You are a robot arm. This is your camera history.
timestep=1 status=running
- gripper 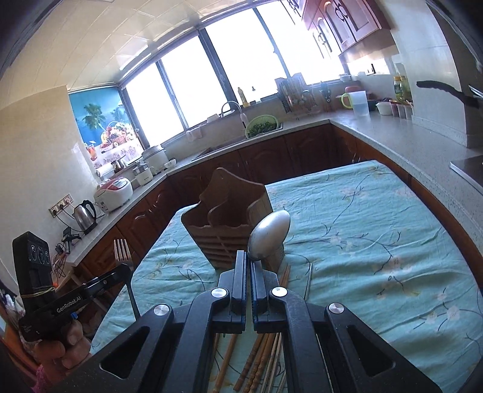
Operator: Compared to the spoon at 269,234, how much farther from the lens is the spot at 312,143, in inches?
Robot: 40.7 inches.
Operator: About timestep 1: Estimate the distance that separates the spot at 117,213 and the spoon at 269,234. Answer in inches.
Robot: 45.7 inches.
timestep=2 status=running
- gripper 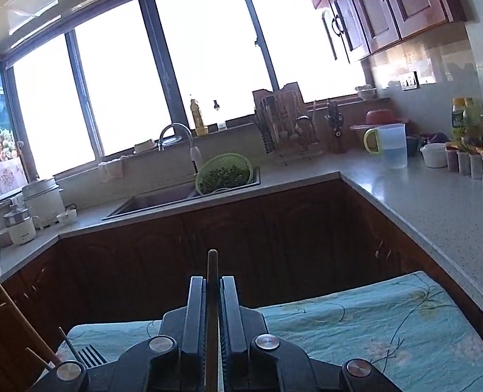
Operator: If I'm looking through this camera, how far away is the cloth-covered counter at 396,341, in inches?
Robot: 13.0 inches.
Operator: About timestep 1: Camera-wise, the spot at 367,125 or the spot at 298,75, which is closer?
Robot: The spot at 367,125.
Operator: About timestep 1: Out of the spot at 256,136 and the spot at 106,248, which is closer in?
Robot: The spot at 106,248.
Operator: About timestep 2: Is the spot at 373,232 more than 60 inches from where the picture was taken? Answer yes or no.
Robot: No.
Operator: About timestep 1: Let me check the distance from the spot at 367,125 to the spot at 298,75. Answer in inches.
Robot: 42.3 inches.
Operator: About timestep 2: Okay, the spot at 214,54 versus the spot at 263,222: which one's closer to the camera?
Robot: The spot at 263,222.
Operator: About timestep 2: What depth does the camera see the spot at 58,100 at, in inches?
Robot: 65.4 inches.
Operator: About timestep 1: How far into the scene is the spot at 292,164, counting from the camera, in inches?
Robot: 49.8 inches.
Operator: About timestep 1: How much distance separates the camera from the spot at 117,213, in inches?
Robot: 37.4 inches.
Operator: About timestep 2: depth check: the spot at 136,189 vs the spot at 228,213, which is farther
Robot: The spot at 136,189.
